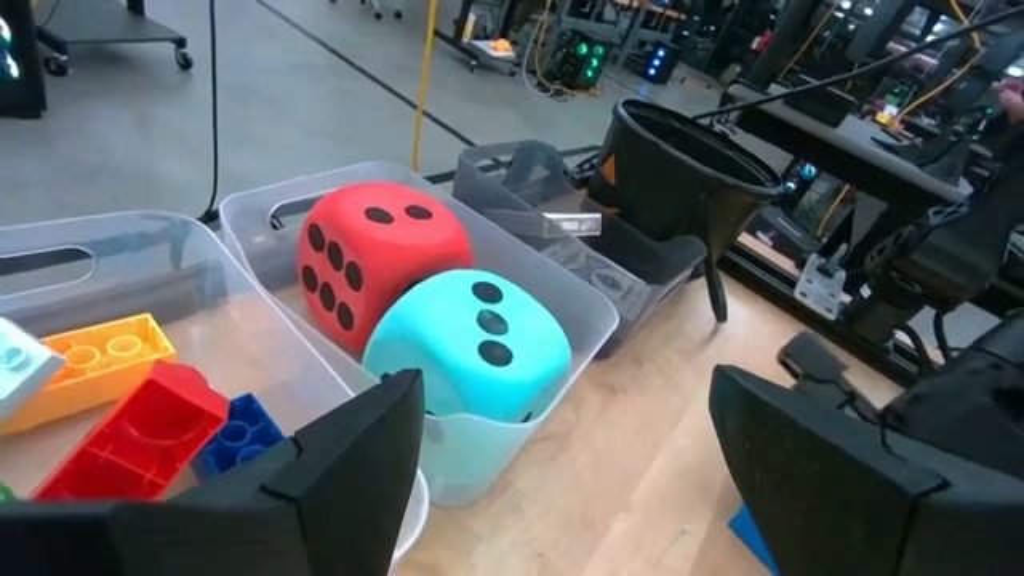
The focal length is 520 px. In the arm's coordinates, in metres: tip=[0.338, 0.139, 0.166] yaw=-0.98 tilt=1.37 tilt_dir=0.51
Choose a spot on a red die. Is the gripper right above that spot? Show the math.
Red die: at (375, 255)
Where the gripper would land: below the picture
Error right in the picture ≈ -0.060 m
Error up in the picture ≈ 0.160 m
Picture right, in the arm's axes = (cos(yaw), sin(yaw)) = (cos(-0.98), sin(-0.98)) = (0.557, -0.830)
Picture up, in the arm's axes = (-sin(yaw), cos(yaw)) = (0.830, 0.557)
Move = error right × picture right + error up × picture up = -0.060 × (0.557, -0.830) + 0.160 × (0.830, 0.557) = (0.099, 0.139) m
New position = tip + move = (0.338, 0.139) + (0.099, 0.139) = (0.437, 0.278) m
Length of the move = √(0.099² + 0.139²) = 0.171 m
Lined up (within 0.02 m)? 0.171 ≥ 0.02, so no
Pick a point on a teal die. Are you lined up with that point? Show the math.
Teal die: at (472, 346)
Where the gripper would land: below the picture
Error right in the picture ≈ -0.002 m
Error up in the picture ≈ 0.105 m
Picture right, in the arm's axes = (cos(yaw), sin(yaw)) = (cos(-0.98), sin(-0.98)) = (0.557, -0.830)
Picture up, in the arm's axes = (-sin(yaw), cos(yaw)) = (0.830, 0.557)
Move = error right × picture right + error up × picture up = -0.002 × (0.557, -0.830) + 0.105 × (0.830, 0.557) = (0.086, 0.060) m
New position = tip + move = (0.338, 0.139) + (0.086, 0.060) = (0.424, 0.199) m
Length of the move = √(0.086² + 0.060²) = 0.105 m
Lined up (within 0.02 m)? 0.105 ≥ 0.02, so no
